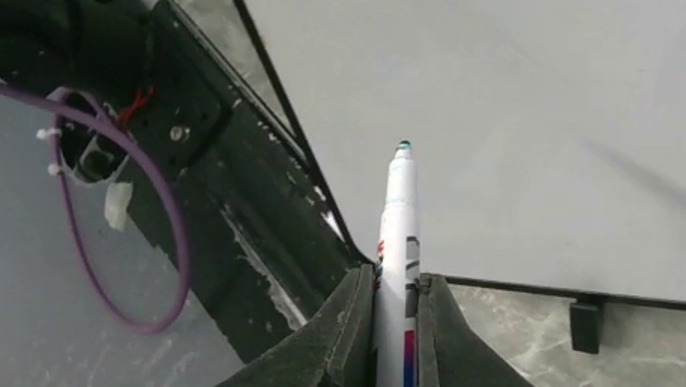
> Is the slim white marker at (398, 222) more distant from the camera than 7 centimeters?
Yes
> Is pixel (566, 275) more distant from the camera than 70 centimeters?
No
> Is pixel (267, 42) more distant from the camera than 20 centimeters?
Yes
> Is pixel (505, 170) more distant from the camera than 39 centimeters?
No
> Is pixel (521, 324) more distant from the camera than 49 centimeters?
No
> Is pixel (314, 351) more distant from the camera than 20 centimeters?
No
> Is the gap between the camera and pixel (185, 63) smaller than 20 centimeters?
No
